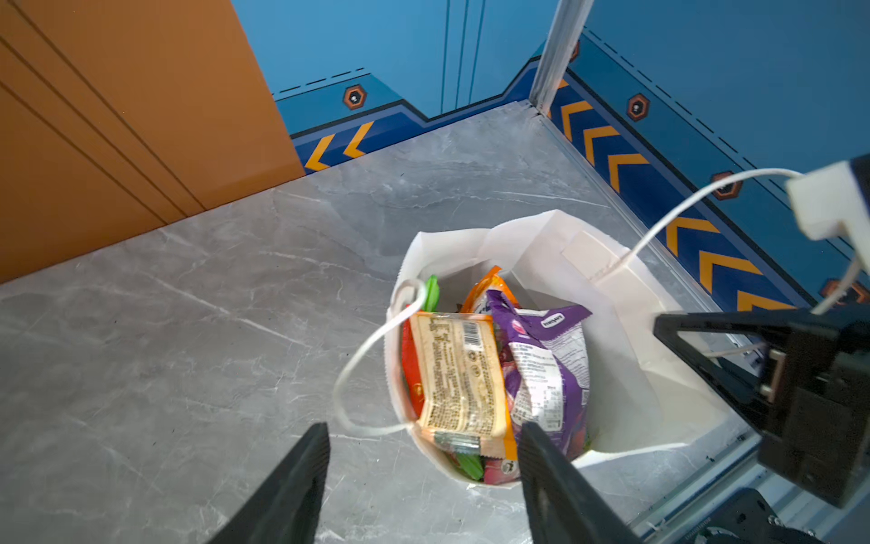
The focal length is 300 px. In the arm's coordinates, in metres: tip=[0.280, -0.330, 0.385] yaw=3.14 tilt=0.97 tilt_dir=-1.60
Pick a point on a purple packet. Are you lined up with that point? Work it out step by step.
Purple packet: at (548, 390)
Going straight down, the gripper lands at: (414, 444)
Gap right in the image ~ 0.103 m
Gap up in the image ~ 0.033 m
Image right, in the arm's axes = (cos(yaw), sin(yaw)) = (cos(3.14), sin(3.14)) = (-1.000, 0.002)
Image up, in the arm's axes = (-sin(yaw), cos(yaw)) = (-0.002, -1.000)
Move = gap right * image right + gap up * image up = 0.103 * (-1.000, 0.002) + 0.033 * (-0.002, -1.000) = (-0.103, -0.033) m
New position = tip + move = (0.280, -0.330) + (-0.103, -0.033) = (0.177, -0.363) m
Length of the move = sqrt((-0.103)**2 + (-0.033)**2) = 0.108 m
Lined up (within 0.02 m)? 0.108 >= 0.02, so no
